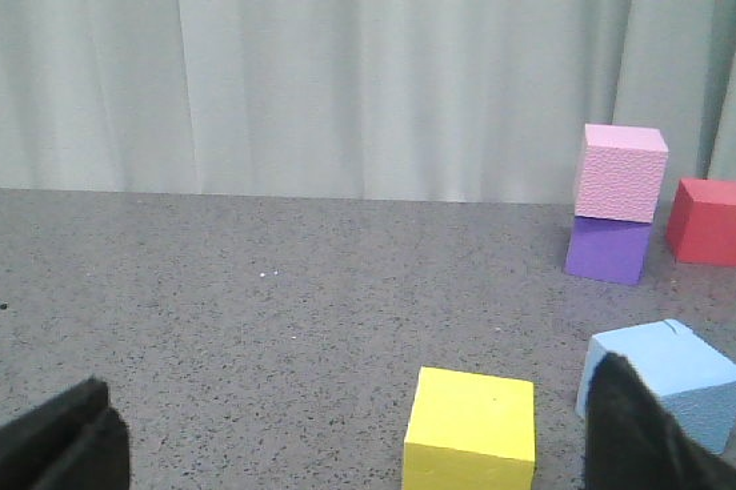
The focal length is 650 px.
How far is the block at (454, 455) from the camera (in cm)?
29.3
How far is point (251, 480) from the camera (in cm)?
36.5
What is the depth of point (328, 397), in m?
0.43
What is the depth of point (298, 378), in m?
0.45
